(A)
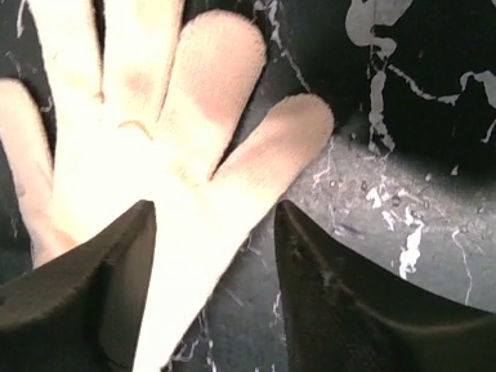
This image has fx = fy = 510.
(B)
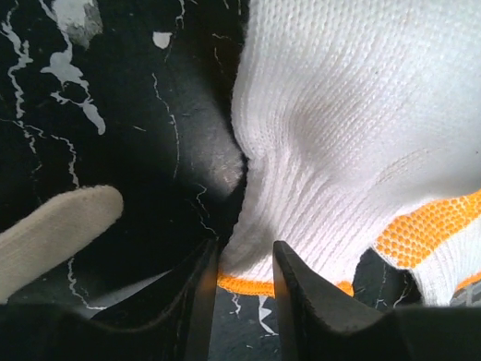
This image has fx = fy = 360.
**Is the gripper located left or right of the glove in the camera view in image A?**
right

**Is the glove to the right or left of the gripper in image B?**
right

